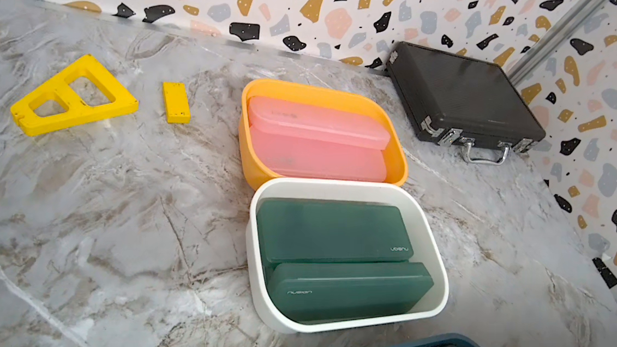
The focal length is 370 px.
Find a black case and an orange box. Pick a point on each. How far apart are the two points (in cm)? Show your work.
Black case: pixel (463, 103), depth: about 69.5 cm
Orange box: pixel (292, 91), depth: about 54.1 cm
Gap across the image: about 32.6 cm
Depth gap = 69.5 - 54.1 = 15.4 cm
Straight-line distance = sqrt(gap across the image^2 + depth gap^2) = sqrt(32.6^2 + 15.4^2) = 36.1 cm
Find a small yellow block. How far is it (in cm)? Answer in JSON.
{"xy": [176, 103], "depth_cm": 50.0}
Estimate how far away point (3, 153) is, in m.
0.395
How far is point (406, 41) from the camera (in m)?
0.769
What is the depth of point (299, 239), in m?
0.408
